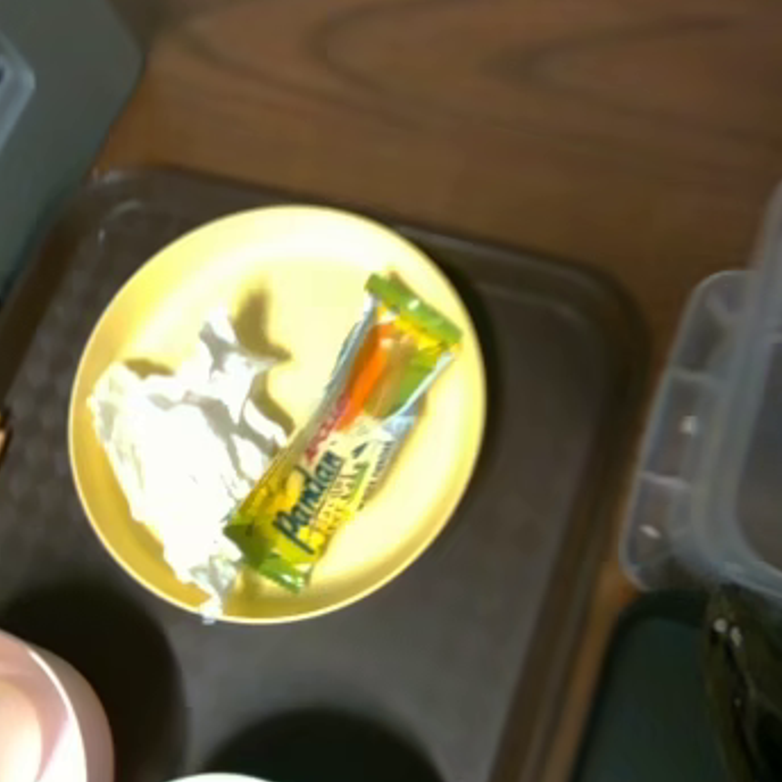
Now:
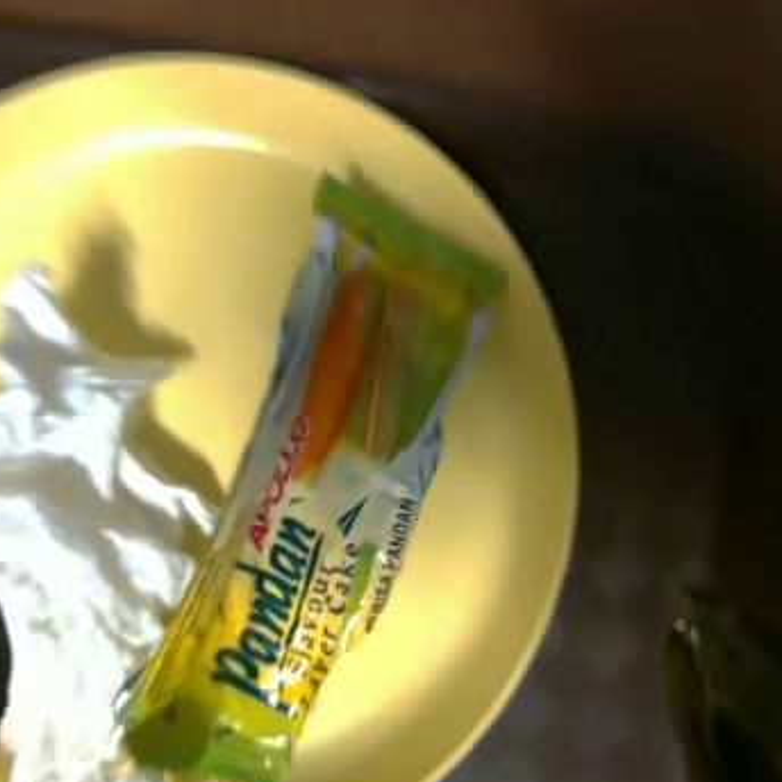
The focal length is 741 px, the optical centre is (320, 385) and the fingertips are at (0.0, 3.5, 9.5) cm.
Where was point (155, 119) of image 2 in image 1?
[293, 238]
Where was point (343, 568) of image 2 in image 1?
[351, 475]
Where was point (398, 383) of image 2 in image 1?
[396, 384]
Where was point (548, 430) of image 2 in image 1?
[470, 416]
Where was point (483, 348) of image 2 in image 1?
[444, 371]
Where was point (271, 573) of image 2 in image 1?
[314, 479]
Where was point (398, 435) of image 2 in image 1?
[390, 410]
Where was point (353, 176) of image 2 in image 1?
[392, 276]
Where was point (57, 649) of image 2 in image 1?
[198, 490]
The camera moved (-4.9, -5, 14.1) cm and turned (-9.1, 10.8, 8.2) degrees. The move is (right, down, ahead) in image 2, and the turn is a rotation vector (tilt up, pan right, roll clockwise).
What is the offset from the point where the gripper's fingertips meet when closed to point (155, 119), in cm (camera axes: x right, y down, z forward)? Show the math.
Same point in image 1: (293, 238)
Lens distortion: small
With the camera's turn undone = (293, 238) rotated by (9.1, -10.8, -8.2) degrees = (115, 121)
Shift in x = 115 - 155 = -40 px
Pixels from centre = 115 - 320 = -205 px
Depth = (focal length × move right - pixels from centre × move ahead) / shift = (741 × (-4.9) - (-205) × 14.1) / (-40) = (-3630.9 - (-2890.5)) / (-40) = -740.4 / (-40) = 18.5 cm
Right of the camera = (x - centre x) × depth / focal length = (155 - 320) × 18.5 / 741 = -4.1 cm
Down from the camera = (y - centre y) × depth / focal length = (119 - 385) × 18.5 / 741 = -6.6 cm
Offset = (right, down, depth) - fingertips = (-4.1, -6.6, 18.5) - (0.0, 3.5, 9.5) = (-4.1, -10.1, 9.0) cm
If I closed now, would that point be between the fingertips? no
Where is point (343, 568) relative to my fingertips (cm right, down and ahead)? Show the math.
Same point in image 1: (351, 475)
Lens distortion: small
With the camera's turn undone = (351, 475) rotated by (9.1, -10.8, -8.2) degrees = (215, 362)
Shift in y = 362 - 568 = -206 px
Pixels from centre = 362 - 385 = -23 px
Depth = (focal length × move down - pixels from centre × move ahead) / shift = (741 × (-5) - (-23) × 14.1) / (-206) = (-3705 - (-324.3)) / (-206) = -3380.7 / (-206) = 16.4 cm
Right of the camera = (x - centre x) × depth / focal length = (343 - 320) × 16.4 / 741 = 0.5 cm
Down from the camera = (y - centre y) × depth / focal length = (568 - 385) × 16.4 / 741 = 4.1 cm
Offset = (right, down, depth) - fingertips = (0.5, 4.1, 16.4) - (0.0, 3.5, 9.5) = (0.5, 0.6, 6.9) cm
If I closed now, would that point be between the fingertips? no
